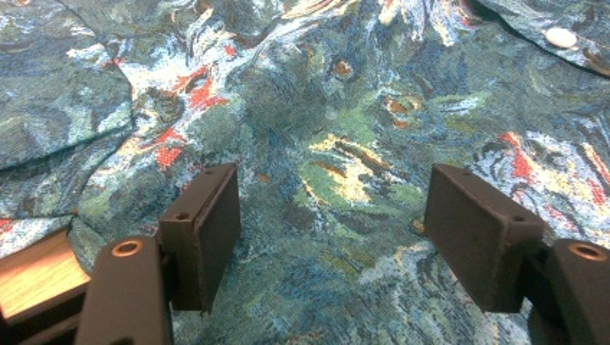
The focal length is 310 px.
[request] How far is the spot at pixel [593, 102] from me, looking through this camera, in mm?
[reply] 129
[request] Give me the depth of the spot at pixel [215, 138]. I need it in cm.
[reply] 10.6
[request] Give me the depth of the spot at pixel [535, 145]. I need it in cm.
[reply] 11.9
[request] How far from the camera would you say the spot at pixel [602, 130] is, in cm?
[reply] 12.2
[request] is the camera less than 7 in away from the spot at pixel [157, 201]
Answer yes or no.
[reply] Yes
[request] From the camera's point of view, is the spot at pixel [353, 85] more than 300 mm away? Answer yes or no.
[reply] No
